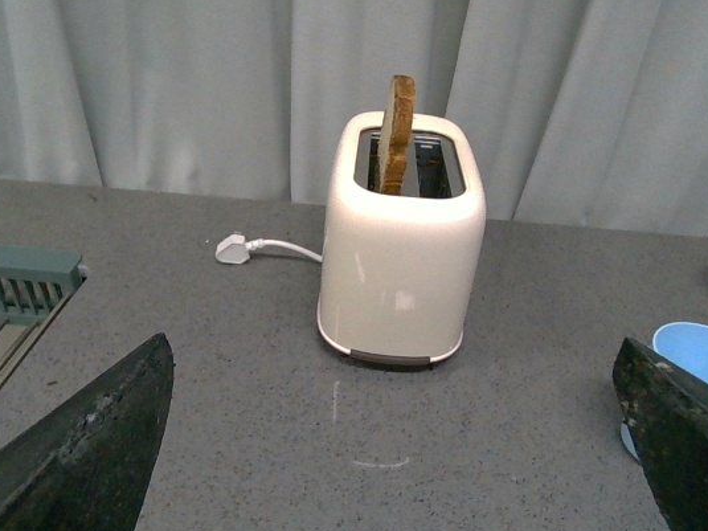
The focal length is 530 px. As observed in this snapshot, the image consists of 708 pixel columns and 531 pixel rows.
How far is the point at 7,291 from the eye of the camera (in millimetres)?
591

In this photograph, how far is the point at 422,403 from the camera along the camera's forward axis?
454 mm

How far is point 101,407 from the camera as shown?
76mm

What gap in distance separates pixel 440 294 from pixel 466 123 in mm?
302

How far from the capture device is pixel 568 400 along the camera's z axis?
467 mm

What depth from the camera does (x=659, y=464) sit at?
0.288ft

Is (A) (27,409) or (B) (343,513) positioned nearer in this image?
(B) (343,513)

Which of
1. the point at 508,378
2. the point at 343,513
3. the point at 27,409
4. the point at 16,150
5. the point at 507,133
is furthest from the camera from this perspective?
the point at 16,150

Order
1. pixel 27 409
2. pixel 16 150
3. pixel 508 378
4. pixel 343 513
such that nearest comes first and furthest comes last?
pixel 343 513
pixel 27 409
pixel 508 378
pixel 16 150

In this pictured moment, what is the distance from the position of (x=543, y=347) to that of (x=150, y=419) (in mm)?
490

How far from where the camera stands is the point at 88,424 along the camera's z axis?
0.072m

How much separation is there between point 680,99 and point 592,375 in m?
0.360

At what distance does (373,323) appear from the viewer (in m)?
0.449

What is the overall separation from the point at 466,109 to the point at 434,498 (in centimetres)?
44.6

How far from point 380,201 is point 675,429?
32.6cm

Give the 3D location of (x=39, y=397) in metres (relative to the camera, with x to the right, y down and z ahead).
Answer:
(-0.261, 0.110, 0.429)

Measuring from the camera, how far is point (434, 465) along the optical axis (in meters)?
0.404

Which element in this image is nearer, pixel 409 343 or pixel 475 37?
pixel 409 343

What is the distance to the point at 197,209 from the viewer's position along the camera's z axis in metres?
0.700

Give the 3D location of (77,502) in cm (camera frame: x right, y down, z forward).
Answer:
(-3.7, 3.1, 6.9)

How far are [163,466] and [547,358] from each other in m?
0.353

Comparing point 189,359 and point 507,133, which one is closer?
point 189,359

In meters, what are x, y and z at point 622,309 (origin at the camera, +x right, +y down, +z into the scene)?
(0.294, 0.048, 0.583)
